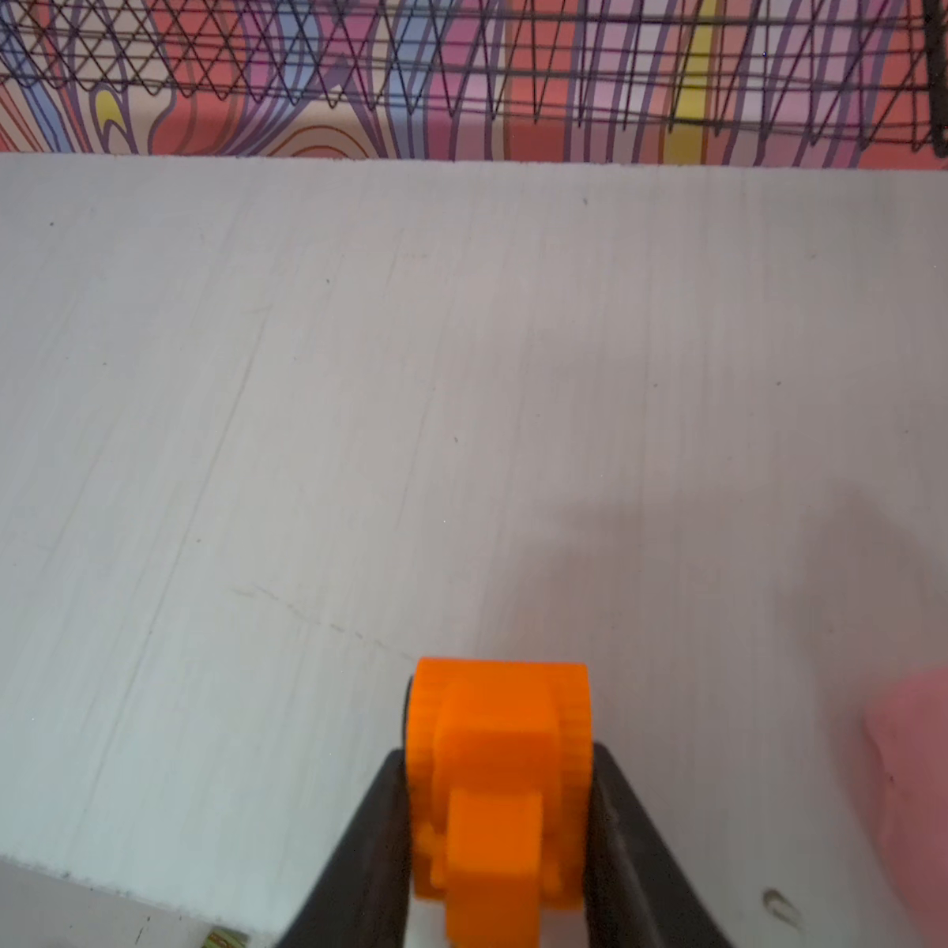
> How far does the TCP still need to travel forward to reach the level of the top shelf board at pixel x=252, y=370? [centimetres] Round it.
About 9 centimetres along the axis.
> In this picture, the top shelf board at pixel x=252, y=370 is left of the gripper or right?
For the top shelf board at pixel x=252, y=370, it's left.
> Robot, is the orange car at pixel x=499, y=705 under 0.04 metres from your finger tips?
Yes.
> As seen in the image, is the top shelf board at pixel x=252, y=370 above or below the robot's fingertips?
In the image, the top shelf board at pixel x=252, y=370 is above the robot's fingertips.
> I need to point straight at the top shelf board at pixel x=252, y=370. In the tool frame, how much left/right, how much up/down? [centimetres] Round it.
Aligning the claw with the top shelf board at pixel x=252, y=370 in gripper coordinates takes 7 centimetres left and 4 centimetres up.
